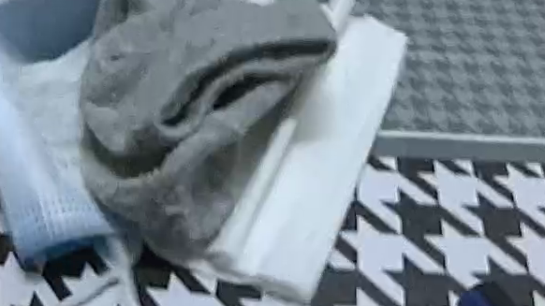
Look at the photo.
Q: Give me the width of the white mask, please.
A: 2.9 centimetres
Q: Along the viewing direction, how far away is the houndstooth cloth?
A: 14.6 centimetres
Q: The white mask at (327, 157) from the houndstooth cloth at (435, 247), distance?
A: 4.2 centimetres
